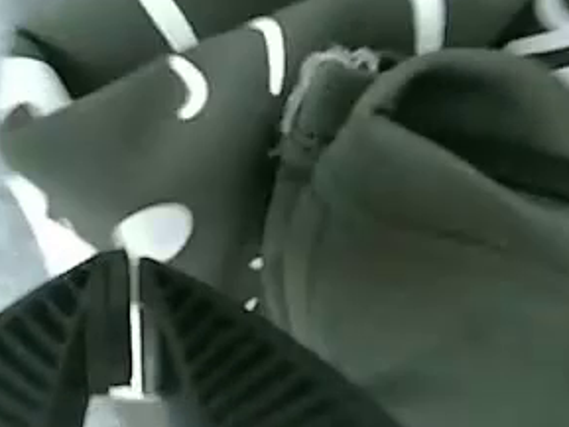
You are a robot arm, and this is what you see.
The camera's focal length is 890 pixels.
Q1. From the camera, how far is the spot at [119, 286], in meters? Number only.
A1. 0.124

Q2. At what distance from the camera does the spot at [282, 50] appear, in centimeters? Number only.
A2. 13.3

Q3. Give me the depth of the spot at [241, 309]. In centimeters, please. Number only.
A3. 11.8

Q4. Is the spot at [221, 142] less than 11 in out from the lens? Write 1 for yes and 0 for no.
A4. 1

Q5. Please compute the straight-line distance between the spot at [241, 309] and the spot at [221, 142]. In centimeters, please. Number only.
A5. 3.0

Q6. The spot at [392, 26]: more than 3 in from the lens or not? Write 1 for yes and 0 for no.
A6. 1

